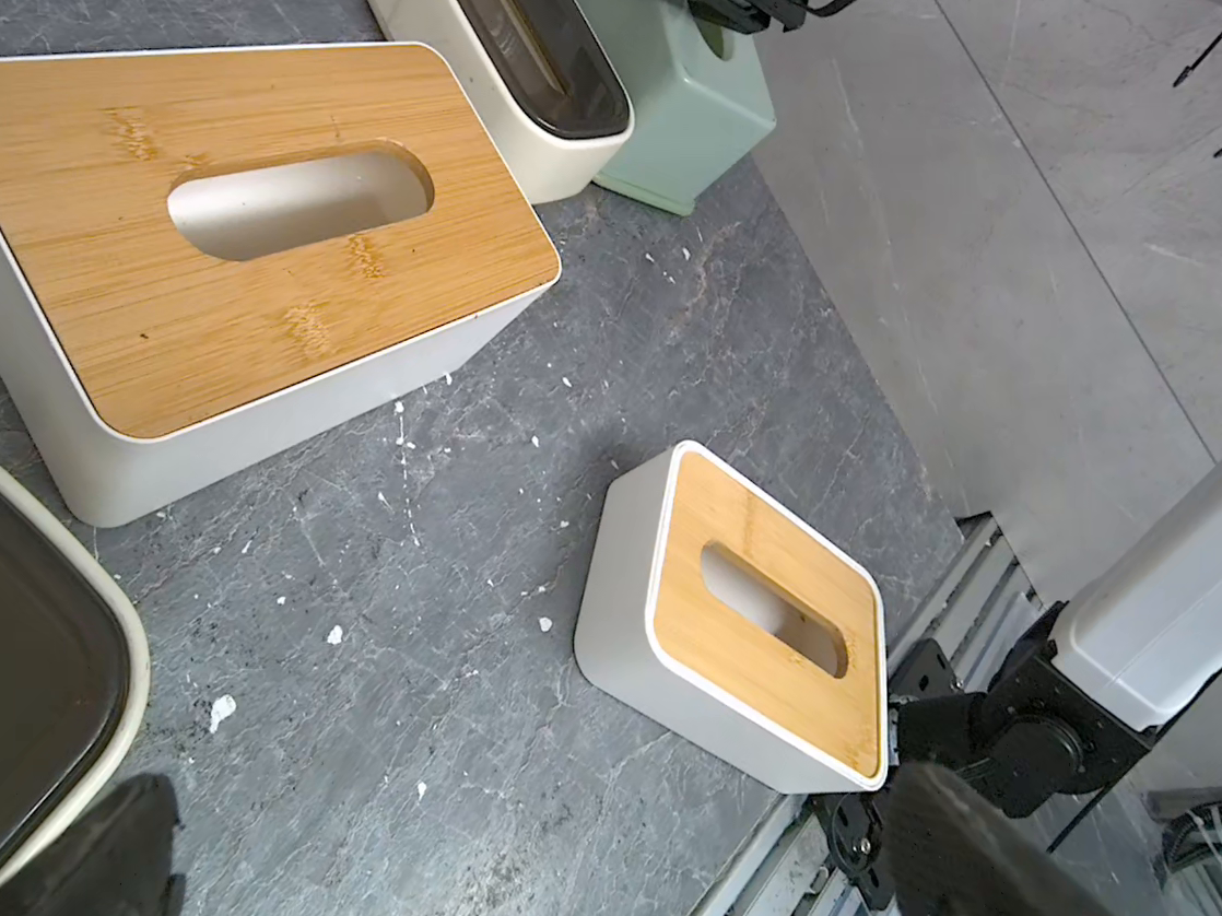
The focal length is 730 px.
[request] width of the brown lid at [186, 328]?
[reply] Roughly 0.127 meters
